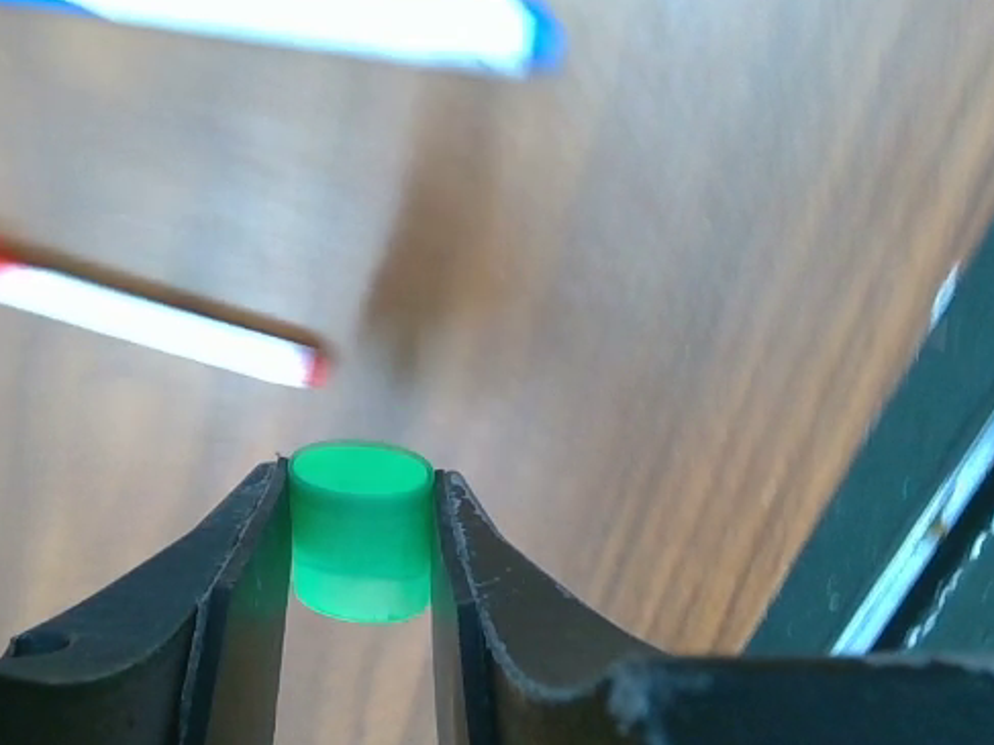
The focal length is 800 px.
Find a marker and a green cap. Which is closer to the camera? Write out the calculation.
Marker: pixel (399, 13), depth ≈ 15.2 cm
Green cap: pixel (358, 497), depth ≈ 12.9 cm
Compare the depths: 12.9 < 15.2
Closer: green cap
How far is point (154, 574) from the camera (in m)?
0.09
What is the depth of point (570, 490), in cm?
20.0
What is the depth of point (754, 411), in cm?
18.7
